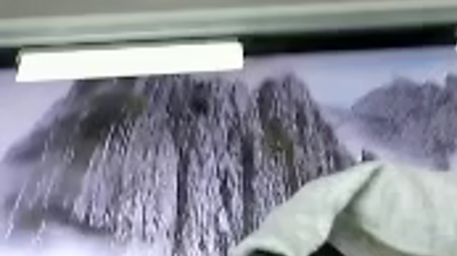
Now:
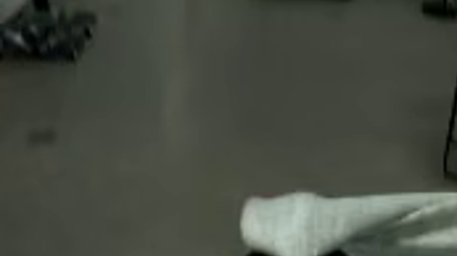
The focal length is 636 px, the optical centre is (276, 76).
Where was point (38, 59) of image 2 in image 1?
out of view
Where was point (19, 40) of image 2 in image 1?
out of view
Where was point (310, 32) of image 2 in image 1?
out of view
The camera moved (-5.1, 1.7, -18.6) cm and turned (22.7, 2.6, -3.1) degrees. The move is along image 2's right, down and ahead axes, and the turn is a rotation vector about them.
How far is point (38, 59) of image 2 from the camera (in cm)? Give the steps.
Same point in image 1: out of view, so can't triangulate
Depth by eye ≈ 135.2 cm
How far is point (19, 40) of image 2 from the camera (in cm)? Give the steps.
Same point in image 1: out of view, so can't triangulate
Depth by eye ≈ 137.5 cm
